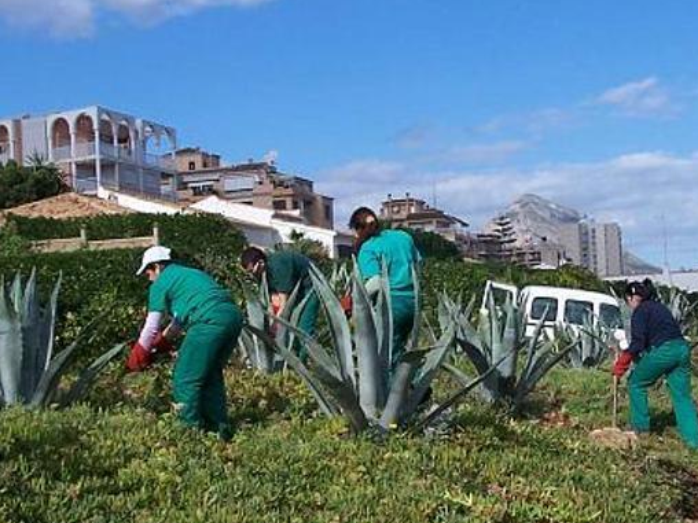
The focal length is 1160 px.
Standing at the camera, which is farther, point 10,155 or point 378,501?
point 10,155

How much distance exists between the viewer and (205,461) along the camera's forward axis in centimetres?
550

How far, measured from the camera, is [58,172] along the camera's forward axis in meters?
60.0

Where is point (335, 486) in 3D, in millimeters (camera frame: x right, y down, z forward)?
(-58, 1027, 5331)

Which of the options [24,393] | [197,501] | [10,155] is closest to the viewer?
[197,501]

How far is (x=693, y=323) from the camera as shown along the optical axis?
2164 centimetres

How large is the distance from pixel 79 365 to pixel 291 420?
13.2 feet

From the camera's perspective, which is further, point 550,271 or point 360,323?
point 550,271

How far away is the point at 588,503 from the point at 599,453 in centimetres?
156

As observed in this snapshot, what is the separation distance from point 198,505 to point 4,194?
5311cm

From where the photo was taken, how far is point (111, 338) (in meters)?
11.5

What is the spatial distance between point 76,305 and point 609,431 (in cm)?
672

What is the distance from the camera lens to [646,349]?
28.9 ft

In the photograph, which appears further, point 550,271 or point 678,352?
point 550,271

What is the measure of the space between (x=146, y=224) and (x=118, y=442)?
32.6m

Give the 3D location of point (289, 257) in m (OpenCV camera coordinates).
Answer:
(-0.50, -0.04, 9.89)

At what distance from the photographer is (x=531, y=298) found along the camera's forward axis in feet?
56.3

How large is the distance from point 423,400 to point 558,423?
86.3 inches

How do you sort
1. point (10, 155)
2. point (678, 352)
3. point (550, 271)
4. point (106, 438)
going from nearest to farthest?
point (106, 438) → point (678, 352) → point (550, 271) → point (10, 155)

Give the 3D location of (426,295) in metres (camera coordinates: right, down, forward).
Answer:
(1.54, 0.68, 22.99)

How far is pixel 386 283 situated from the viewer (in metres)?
7.03

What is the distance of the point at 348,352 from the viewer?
270 inches

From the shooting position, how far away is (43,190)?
56.5 metres
